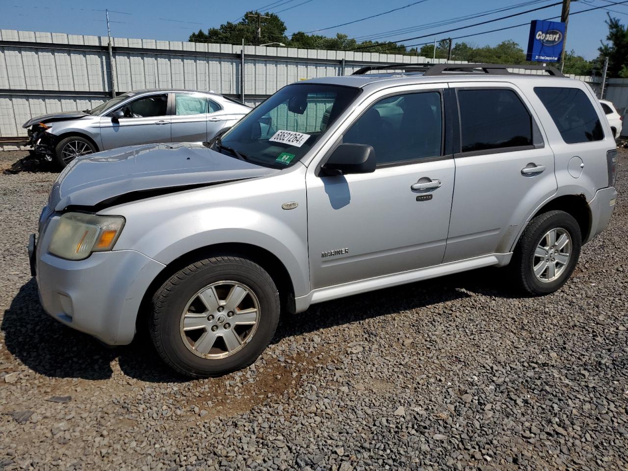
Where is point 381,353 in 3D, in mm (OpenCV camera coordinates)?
(497, 866, 3732)

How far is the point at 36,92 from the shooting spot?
44.5 feet

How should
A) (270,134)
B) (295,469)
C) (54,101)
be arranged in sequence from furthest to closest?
(54,101) > (270,134) > (295,469)

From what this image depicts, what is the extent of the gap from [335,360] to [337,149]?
148 centimetres

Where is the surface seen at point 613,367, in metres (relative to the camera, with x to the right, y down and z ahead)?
(2.12, 0.93, 3.62)

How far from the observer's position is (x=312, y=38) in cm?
7438

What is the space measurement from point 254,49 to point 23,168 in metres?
7.94

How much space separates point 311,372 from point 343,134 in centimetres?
165

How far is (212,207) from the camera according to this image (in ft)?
10.1

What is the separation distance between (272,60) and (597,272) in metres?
13.2

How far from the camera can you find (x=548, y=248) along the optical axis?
4648 mm

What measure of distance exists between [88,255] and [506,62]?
210 ft

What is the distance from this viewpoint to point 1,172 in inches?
417

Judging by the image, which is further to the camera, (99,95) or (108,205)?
(99,95)

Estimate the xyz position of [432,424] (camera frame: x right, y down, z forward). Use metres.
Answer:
(0.69, 1.10, 2.97)

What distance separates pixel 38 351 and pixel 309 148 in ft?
7.71

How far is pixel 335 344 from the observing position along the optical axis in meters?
3.87

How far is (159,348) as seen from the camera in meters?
3.09

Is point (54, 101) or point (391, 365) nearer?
point (391, 365)

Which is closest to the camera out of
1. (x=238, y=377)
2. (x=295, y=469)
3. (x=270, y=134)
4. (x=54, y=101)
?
(x=295, y=469)

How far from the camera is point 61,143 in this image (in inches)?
390

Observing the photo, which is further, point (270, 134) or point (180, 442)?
point (270, 134)

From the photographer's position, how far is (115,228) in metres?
2.88
